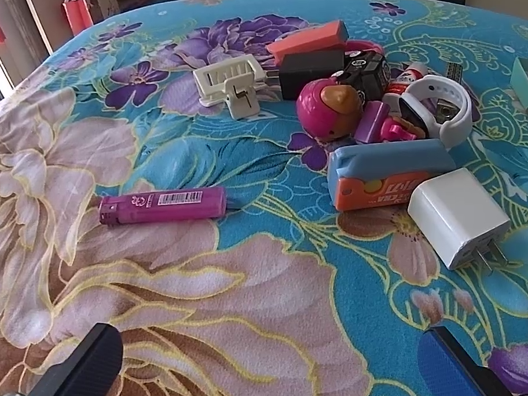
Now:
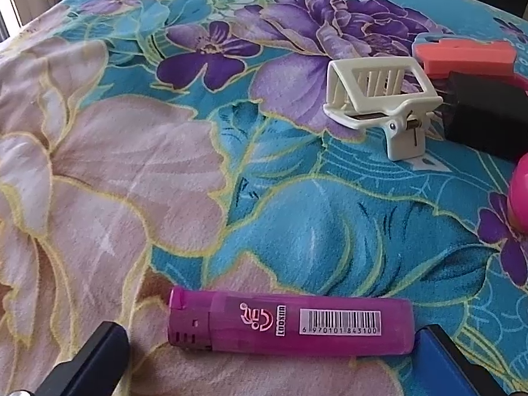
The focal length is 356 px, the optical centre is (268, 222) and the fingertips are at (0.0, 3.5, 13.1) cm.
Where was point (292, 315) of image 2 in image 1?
[155, 197]
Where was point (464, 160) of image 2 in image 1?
[290, 108]
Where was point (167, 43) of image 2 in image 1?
[111, 82]
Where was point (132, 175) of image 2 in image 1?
[88, 157]
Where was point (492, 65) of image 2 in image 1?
[320, 41]
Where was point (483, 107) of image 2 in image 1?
[295, 71]
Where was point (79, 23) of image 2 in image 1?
[56, 78]
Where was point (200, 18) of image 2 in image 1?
[134, 61]
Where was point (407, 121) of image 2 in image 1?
[237, 93]
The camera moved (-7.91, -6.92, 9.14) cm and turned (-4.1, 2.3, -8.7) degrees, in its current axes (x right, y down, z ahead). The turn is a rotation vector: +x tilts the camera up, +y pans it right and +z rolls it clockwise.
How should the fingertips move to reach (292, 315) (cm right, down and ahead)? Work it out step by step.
Match in image 1: (155, 197)
Lens distortion: small
Corrected for the turn = (155, 197) rotated by (4.1, -2.3, 8.7) degrees = (145, 152)
Shift in y = 152 - 315 = -163 px
Pixels from centre = 152 - 222 = -70 px
Depth = (focal length * move down - pixels from centre * move ahead) / shift = (356 * (-6.92) - (-70) * 9.14) / (-163) = (-2463.52 - (-639.8)) / (-163) = -1823.72 / (-163) = 11.2 cm
Right of the camera = (x - centre x) * depth / focal length = (292 - 268) * 11.2 / 356 = 0.8 cm
Down from the camera = (y - centre y) * depth / focal length = (315 - 222) * 11.2 / 356 = 2.9 cm
Offset = (right, down, depth) - fingertips = (0.8, 2.9, 11.2) - (0.0, 3.5, 13.1) = (0.8, -0.6, -1.9) cm
Between the fingers? yes
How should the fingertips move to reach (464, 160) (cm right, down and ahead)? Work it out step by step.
Match in image 1: (290, 108)
Lens distortion: too large to triangulate
Estimated depth ~ 16.1 cm
Right of the camera ~ 10.1 cm
Down from the camera ~ -3.2 cm
Offset = (right, down, depth) - fingertips = (10.1, -3.2, 16.1) - (0.0, 3.5, 13.1) = (10.1, -6.7, 3.0) cm
Between the fingers? no
